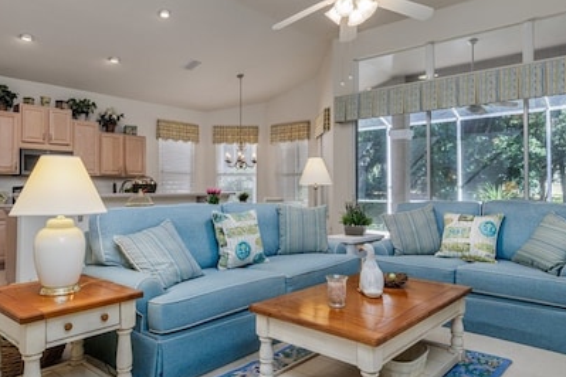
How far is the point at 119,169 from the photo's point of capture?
22.8 feet

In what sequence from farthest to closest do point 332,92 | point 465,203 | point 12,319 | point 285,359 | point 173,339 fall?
1. point 332,92
2. point 465,203
3. point 285,359
4. point 173,339
5. point 12,319

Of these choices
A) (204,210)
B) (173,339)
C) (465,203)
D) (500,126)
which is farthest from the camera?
(500,126)

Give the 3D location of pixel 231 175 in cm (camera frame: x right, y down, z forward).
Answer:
(-107, -28, 863)

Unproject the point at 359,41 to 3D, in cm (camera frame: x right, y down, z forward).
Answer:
(109, -211, 607)

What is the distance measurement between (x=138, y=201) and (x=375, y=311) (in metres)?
3.14

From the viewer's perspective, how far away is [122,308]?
2.08m

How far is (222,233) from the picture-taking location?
316 centimetres

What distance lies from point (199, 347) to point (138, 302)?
433mm

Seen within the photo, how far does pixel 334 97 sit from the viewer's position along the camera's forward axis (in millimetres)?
6283

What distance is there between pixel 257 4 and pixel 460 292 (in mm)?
4207

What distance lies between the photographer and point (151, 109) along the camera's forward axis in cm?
775

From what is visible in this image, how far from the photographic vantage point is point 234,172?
8635mm

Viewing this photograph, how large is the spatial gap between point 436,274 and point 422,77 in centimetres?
316

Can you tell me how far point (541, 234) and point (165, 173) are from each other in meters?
6.33

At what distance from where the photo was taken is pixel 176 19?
5.28 metres

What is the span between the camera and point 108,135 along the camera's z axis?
6802mm

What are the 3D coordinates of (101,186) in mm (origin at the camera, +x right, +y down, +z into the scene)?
(-3103, -34, 7045)

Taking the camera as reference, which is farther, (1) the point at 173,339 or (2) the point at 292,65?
(2) the point at 292,65

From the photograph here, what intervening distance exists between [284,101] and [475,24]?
3975 mm

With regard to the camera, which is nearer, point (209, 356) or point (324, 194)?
point (209, 356)

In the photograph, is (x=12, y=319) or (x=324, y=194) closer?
(x=12, y=319)

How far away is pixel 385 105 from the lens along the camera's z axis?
5.71 m
